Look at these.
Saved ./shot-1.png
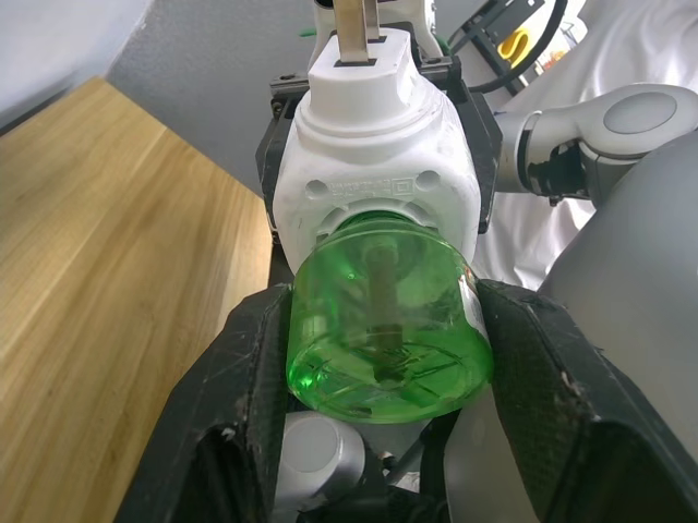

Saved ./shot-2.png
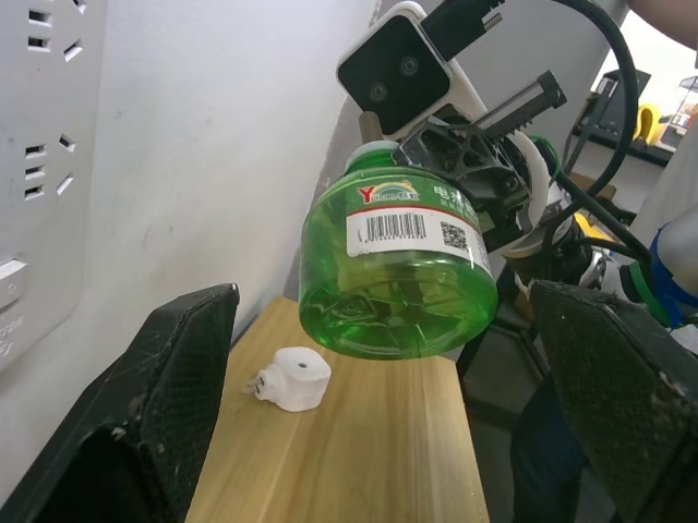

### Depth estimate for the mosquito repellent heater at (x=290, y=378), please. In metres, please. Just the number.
0.42

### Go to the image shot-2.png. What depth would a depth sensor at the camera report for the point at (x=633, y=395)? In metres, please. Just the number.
0.07

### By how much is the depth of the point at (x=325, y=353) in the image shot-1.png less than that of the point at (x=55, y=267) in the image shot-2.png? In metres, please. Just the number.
0.09

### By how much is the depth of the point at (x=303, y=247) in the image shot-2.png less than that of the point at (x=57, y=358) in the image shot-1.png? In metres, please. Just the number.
0.17

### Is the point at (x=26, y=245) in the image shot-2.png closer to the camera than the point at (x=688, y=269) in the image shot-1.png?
Yes.

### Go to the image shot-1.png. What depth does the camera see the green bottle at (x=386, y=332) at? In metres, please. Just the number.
0.08

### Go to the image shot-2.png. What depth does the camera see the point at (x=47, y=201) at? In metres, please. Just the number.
0.15

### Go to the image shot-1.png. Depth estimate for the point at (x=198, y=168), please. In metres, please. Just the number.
0.57

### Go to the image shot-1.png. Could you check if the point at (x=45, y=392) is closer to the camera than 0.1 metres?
No.

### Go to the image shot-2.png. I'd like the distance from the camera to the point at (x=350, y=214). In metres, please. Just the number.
0.11

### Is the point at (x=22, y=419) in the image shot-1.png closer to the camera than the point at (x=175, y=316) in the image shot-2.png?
No.

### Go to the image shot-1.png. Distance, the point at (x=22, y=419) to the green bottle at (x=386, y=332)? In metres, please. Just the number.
0.28

